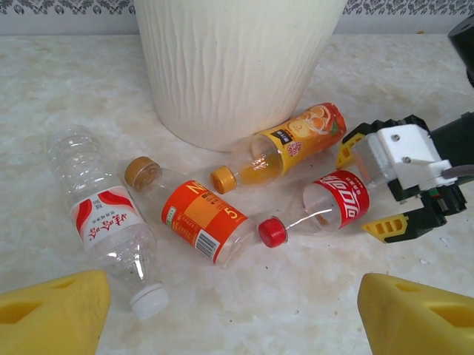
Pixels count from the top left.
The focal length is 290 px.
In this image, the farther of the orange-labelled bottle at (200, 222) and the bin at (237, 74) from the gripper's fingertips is the bin.
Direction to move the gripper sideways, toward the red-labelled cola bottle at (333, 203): right.
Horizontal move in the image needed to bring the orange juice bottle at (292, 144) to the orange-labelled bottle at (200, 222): left.
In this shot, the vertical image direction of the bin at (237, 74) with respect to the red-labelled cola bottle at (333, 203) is up.
